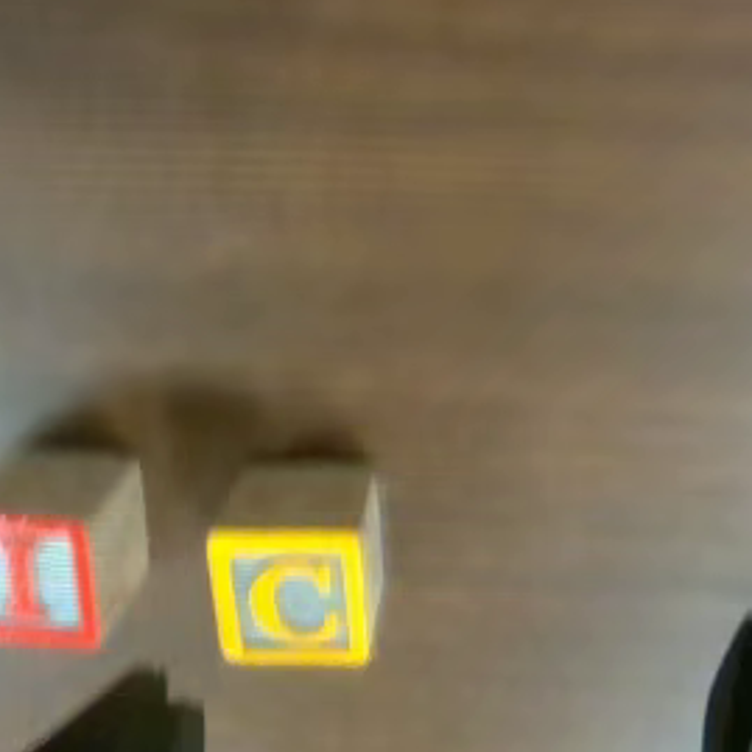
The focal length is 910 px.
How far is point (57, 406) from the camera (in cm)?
19.1
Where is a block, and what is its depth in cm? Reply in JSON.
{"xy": [46, 526], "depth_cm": 16.8}
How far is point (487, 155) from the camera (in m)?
0.165
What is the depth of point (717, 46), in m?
0.156
